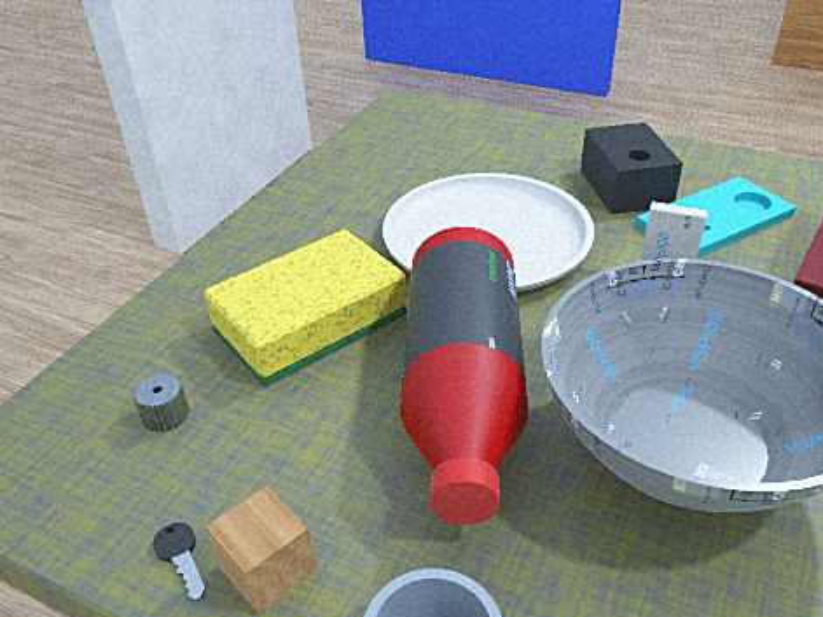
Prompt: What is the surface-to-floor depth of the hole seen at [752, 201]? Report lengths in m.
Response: ~0.007 m

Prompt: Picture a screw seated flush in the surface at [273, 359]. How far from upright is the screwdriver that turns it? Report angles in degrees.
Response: ~90°

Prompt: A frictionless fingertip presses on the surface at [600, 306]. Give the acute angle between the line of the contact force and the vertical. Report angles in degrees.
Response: ~66°

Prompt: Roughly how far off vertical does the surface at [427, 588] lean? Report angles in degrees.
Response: ~5°

